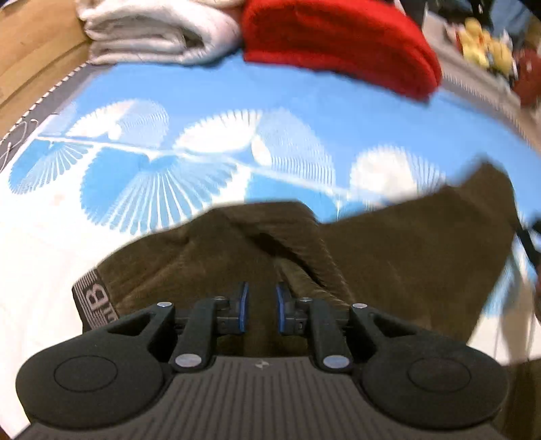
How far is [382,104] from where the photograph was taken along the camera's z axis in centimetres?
53.5

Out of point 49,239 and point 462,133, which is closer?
point 49,239

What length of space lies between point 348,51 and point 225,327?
0.681m

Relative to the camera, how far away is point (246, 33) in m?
0.515

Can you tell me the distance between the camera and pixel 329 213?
341 millimetres

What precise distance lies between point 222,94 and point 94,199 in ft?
1.121

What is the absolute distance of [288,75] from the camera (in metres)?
0.561

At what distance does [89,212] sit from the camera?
1.023 ft

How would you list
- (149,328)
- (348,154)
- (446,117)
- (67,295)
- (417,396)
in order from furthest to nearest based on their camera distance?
(446,117) > (348,154) > (67,295) > (149,328) > (417,396)

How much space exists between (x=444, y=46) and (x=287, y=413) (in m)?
1.448

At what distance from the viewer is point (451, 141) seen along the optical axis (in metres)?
0.496

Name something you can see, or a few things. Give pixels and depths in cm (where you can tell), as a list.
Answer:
- brown pants (388, 257)
- folded red garment (338, 40): 48.2 cm
- lettered waistband (92, 298)

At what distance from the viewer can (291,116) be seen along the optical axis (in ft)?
1.498

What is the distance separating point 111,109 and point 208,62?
30.1 centimetres

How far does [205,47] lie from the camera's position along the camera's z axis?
0.518 m

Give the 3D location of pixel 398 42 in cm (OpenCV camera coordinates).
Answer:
(32.7, -44.9, 42.5)

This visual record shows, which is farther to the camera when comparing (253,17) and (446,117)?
(446,117)

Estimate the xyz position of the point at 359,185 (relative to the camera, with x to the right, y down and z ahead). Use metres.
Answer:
(0.150, -0.065, 0.374)
